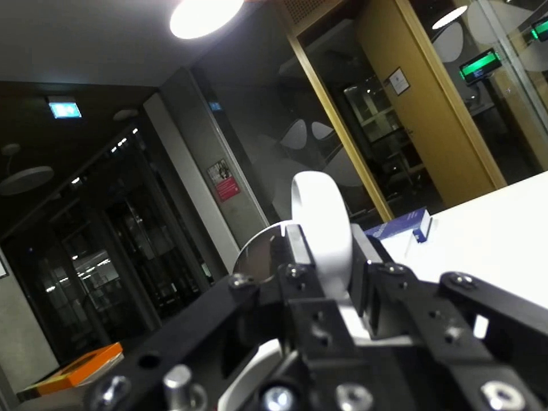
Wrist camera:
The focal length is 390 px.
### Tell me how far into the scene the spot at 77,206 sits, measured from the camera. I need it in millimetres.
Approximately 5827 millimetres.

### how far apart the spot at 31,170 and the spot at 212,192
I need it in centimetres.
Approximately 194.5 centimetres.

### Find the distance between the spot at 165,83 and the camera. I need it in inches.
Approximately 181.9 inches.

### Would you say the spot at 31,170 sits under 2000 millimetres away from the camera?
No.

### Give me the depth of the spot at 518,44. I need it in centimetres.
Approximately 328.8 centimetres.

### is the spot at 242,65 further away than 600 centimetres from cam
No.

